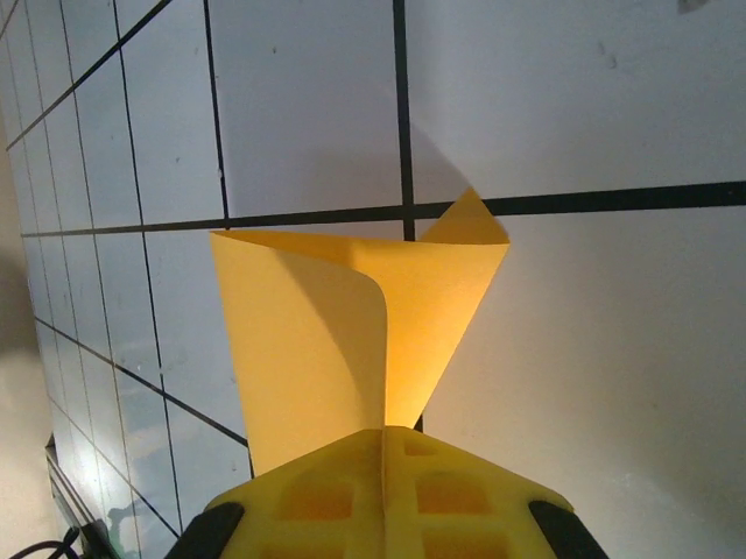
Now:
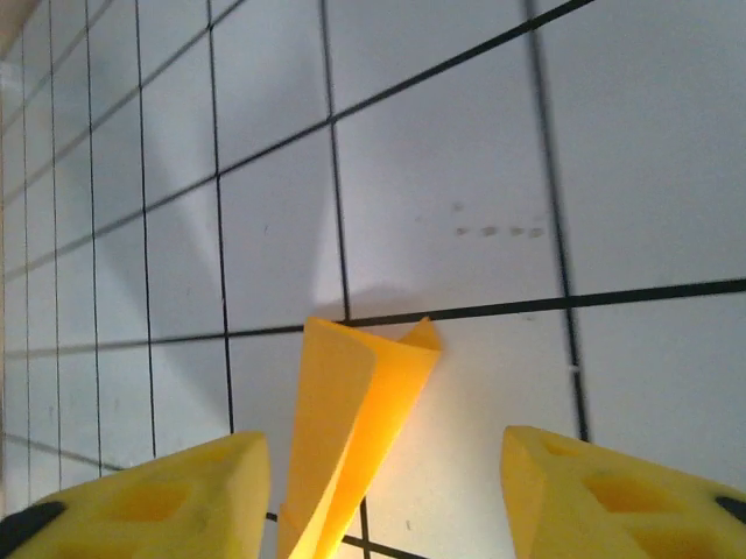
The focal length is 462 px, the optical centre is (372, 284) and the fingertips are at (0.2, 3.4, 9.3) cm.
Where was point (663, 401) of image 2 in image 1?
out of view
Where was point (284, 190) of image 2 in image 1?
out of view
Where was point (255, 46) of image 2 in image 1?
out of view
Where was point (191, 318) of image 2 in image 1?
[183, 198]
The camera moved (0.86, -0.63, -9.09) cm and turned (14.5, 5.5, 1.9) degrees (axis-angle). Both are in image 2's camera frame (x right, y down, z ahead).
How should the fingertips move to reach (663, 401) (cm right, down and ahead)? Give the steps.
In image 1: out of view, so can't triangulate
Estimated depth ≈ 13.6 cm
Right of the camera = (x − centre x) × depth / focal length = (663 − 372) × 13.6 / 462 = 8.6 cm
Down from the camera = (y − centre y) × depth / focal length = (401 − 284) × 13.6 / 462 = 3.4 cm
From the fingertips = (right, down, depth) − fingertips = (8.6, 3.4, 13.6) − (0.2, 3.4, 9.3) = (8.4, 0.0, 4.3) cm
Would the fingertips close on that exact spot? no
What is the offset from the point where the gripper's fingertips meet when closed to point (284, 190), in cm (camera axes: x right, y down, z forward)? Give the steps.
In image 1: out of view, so can't triangulate
Estimated depth ≈ 24.7 cm
Right of the camera = (x − centre x) × depth / focal length = (284 − 372) × 24.7 / 462 = -4.7 cm
Down from the camera = (y − centre y) × depth / focal length = (190 − 284) × 24.7 / 462 = -5.0 cm
From the fingertips = (right, down, depth) − fingertips = (-4.7, -5.0, 24.7) − (0.2, 3.4, 9.3) = (-4.9, -8.4, 15.4) cm
Would the fingertips close on that exact spot? no
